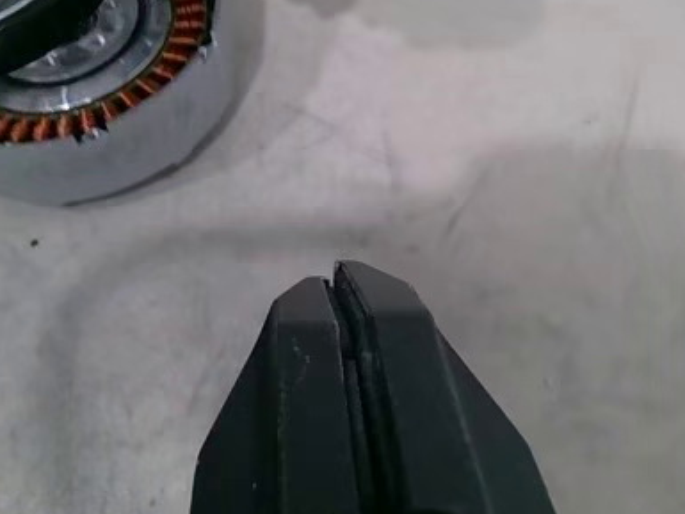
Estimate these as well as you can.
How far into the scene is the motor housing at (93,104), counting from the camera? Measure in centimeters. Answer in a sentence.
The z-distance from the camera to the motor housing at (93,104) is 16.1 centimeters.
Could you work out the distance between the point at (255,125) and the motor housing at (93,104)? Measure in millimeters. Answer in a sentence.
The point at (255,125) and the motor housing at (93,104) are 44 millimeters apart.
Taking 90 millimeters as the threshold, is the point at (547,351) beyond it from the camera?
yes
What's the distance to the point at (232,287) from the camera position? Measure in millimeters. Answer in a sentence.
Seen from the camera, the point at (232,287) lies at a depth of 164 millimeters.
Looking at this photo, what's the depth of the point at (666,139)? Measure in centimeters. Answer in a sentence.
Along the camera's viewing axis, the point at (666,139) is 18.2 centimeters out.
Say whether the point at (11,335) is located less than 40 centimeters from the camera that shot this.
yes
